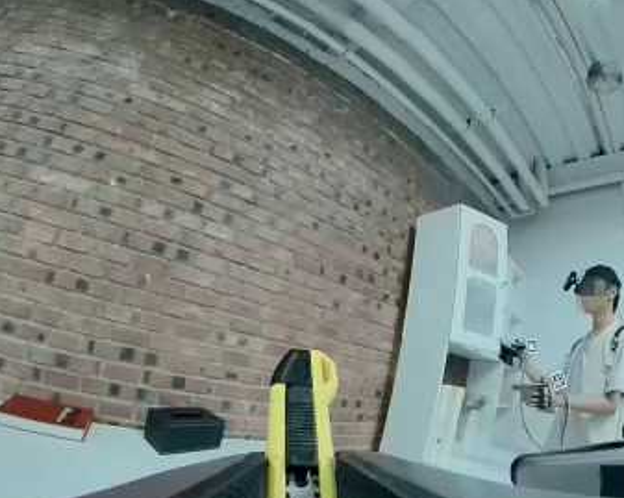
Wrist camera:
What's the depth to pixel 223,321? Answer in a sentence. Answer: From where the picture was taken, pixel 223,321 is about 87.4 centimetres away.
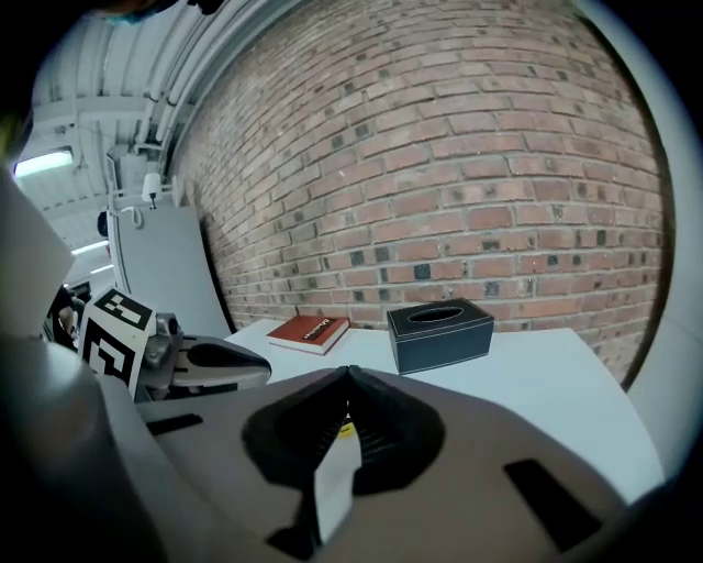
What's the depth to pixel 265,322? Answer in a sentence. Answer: From where the picture was taken, pixel 265,322 is about 73.0 centimetres away.
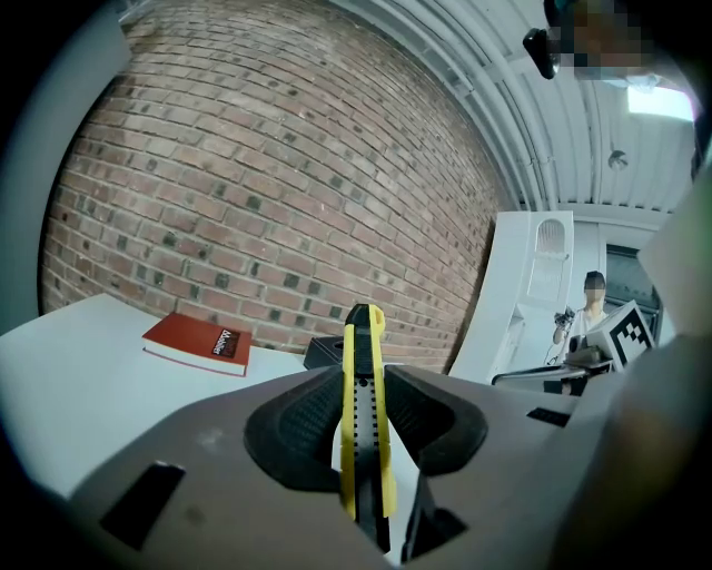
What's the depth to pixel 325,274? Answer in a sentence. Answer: From where the picture was taken, pixel 325,274 is about 53.1 centimetres away.
